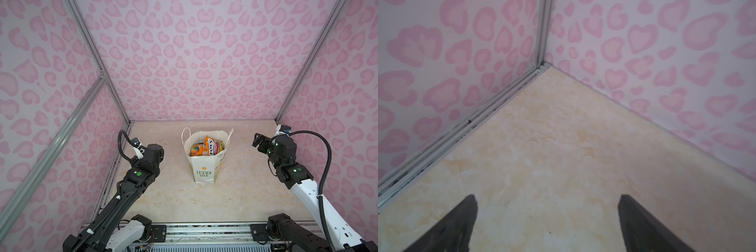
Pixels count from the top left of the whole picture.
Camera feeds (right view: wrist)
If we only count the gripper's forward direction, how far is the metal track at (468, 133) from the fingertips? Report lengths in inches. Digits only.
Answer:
9.8
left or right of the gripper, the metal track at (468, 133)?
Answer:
left
